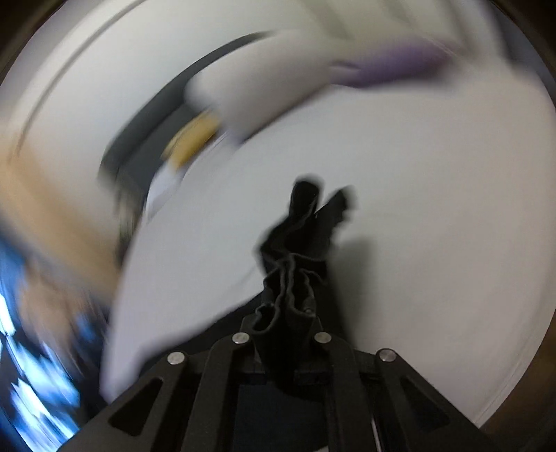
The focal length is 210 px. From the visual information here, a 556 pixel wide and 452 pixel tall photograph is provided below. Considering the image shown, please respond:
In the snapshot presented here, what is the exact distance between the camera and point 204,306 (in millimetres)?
361

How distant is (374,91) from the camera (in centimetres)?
47.4

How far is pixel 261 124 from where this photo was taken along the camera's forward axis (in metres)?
0.78

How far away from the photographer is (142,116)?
4.329ft

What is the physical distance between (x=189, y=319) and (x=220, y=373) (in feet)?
1.16

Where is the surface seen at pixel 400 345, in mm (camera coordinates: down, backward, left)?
(94, -152, -112)

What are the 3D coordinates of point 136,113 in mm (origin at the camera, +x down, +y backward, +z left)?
(-1144, -1325, 1250)

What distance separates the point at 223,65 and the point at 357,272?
0.85 m

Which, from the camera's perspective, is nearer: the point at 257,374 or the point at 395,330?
the point at 257,374

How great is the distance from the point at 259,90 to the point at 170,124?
1.23 m

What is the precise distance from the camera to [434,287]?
15.9 centimetres

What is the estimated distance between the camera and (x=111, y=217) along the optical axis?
1.68m

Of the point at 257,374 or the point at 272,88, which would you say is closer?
the point at 257,374

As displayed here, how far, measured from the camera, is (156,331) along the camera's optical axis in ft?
1.36

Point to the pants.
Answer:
(295, 243)

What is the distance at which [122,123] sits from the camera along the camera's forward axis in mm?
1330

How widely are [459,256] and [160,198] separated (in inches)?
60.50

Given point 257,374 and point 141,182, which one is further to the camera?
point 141,182
